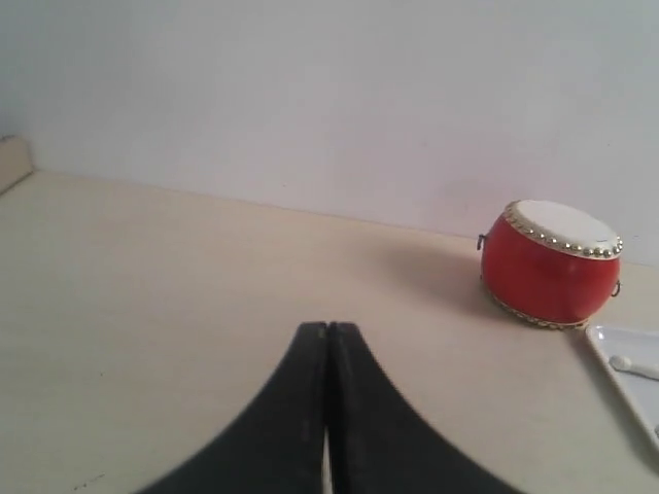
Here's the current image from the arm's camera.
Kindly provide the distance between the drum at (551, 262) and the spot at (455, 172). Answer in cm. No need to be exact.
Approx. 20 centimetres
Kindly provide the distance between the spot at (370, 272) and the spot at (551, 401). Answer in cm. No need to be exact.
Approx. 22 centimetres
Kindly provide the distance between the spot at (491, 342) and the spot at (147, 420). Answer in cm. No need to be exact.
Approx. 32 centimetres
